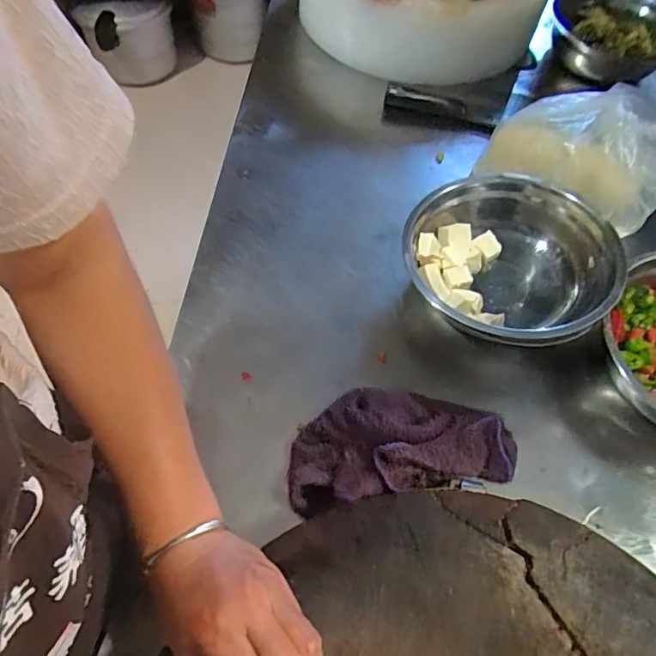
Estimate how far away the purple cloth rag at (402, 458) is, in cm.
42.6
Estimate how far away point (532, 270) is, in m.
0.464
